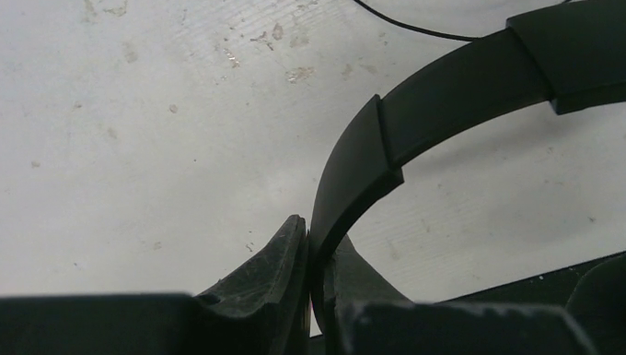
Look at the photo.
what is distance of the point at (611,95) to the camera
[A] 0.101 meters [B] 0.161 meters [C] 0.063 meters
[C]
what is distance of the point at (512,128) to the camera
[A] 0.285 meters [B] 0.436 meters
[A]
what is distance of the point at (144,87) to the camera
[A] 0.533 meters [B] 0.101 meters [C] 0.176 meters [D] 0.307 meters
[D]
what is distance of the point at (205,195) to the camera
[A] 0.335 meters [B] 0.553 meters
[A]
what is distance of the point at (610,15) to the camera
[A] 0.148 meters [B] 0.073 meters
[B]
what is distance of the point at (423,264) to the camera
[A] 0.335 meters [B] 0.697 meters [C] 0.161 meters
[A]
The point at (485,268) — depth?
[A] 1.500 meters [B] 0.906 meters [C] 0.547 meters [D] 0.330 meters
[D]
